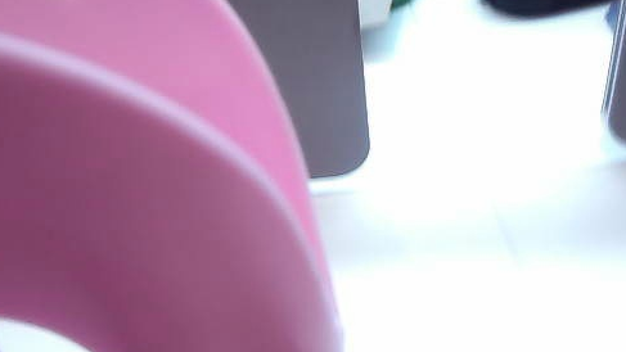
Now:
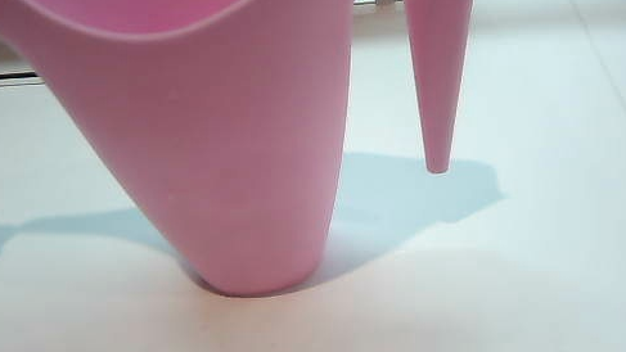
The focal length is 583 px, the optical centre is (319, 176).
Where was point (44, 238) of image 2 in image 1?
out of view
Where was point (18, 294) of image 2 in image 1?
out of view
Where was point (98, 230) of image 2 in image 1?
out of view
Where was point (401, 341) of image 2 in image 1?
out of view
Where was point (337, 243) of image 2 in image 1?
out of view
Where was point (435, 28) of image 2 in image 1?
out of view
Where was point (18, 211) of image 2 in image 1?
out of view
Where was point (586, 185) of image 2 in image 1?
out of view
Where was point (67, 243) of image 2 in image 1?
out of view
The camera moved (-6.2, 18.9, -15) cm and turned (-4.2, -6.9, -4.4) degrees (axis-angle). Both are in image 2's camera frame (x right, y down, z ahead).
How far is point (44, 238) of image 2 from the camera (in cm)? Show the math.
Match in image 1: out of view, so can't triangulate
Estimated depth ≈ 43.7 cm
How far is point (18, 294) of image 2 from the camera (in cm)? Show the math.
Match in image 1: out of view, so can't triangulate
Estimated depth ≈ 39.3 cm
